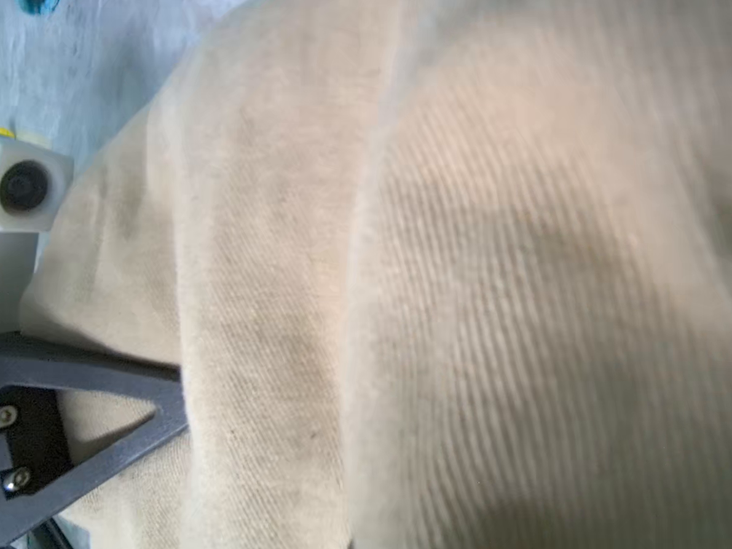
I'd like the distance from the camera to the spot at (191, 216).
0.130 metres
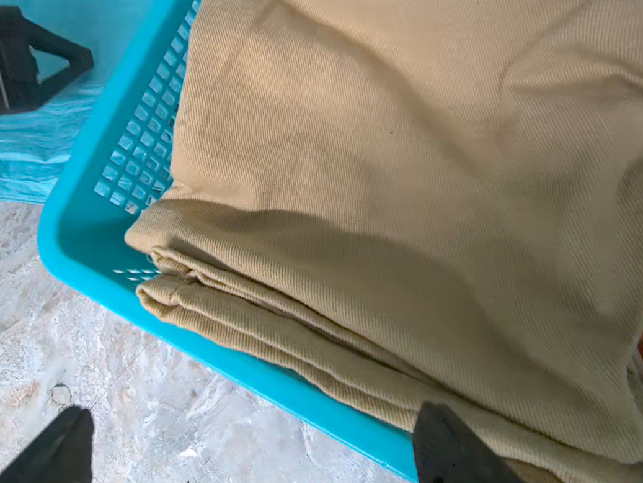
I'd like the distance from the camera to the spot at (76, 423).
0.087 metres
